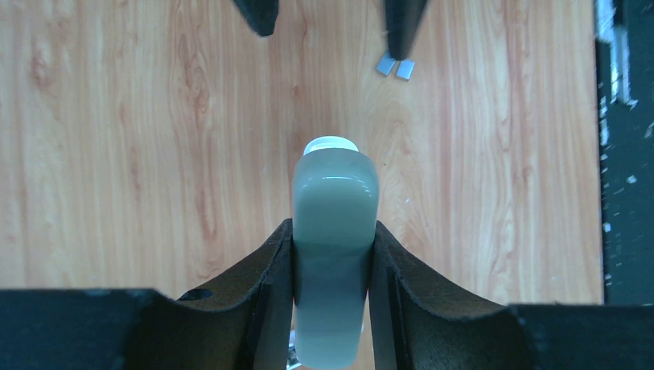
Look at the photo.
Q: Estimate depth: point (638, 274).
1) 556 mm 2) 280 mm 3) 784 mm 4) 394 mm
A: 2
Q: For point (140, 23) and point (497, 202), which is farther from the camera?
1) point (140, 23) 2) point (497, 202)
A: 1
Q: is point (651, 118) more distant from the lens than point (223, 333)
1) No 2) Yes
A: 2
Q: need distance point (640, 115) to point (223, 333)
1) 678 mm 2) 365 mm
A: 2
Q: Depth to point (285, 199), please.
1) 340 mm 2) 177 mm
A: 1
